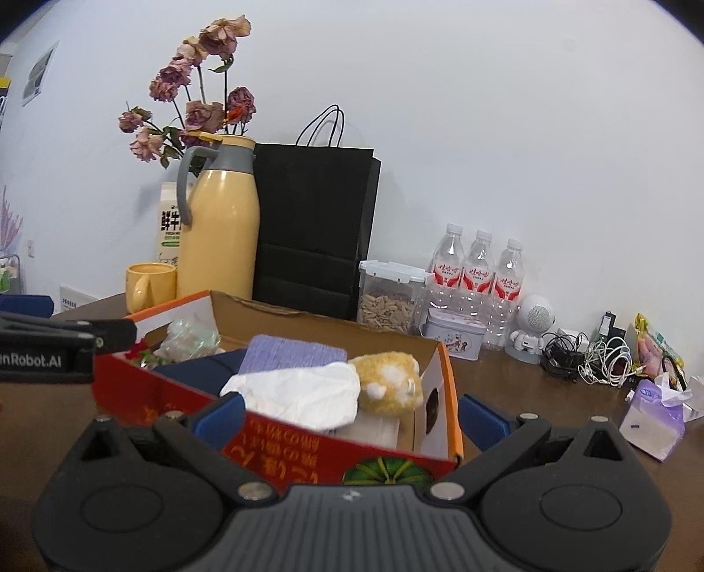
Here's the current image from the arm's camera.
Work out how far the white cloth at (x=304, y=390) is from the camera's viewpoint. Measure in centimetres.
roughly 23.8 cm
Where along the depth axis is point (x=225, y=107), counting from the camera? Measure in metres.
roughly 0.473 m
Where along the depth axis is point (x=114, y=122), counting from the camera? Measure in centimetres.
roughly 71.8 cm
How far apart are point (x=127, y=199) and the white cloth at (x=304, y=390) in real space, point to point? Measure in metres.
roughly 0.936 m
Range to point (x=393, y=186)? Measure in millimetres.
roughly 626 mm
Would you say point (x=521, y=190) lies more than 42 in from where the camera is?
no
